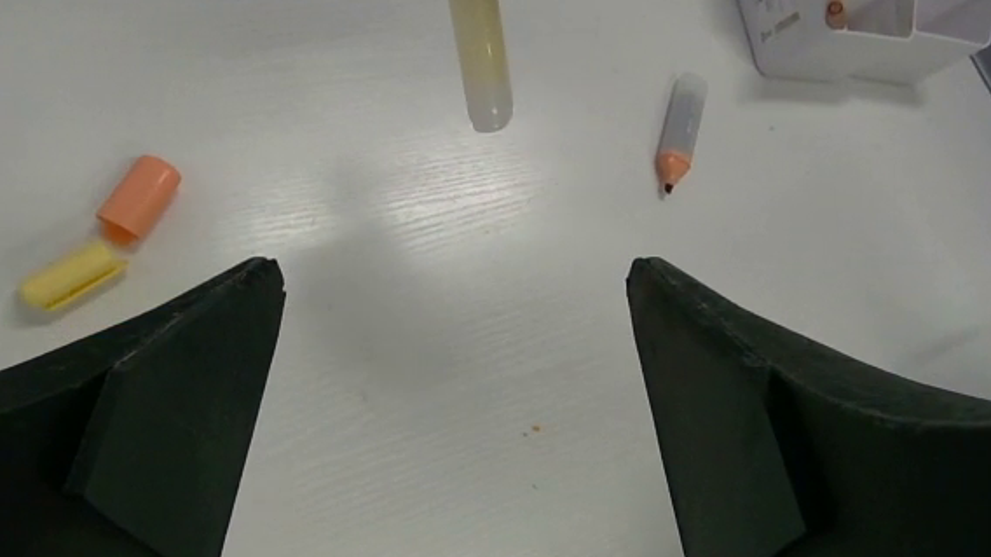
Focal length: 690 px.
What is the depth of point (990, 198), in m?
0.606
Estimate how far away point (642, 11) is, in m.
0.528
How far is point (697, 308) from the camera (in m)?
0.109
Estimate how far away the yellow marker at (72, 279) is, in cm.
32.1
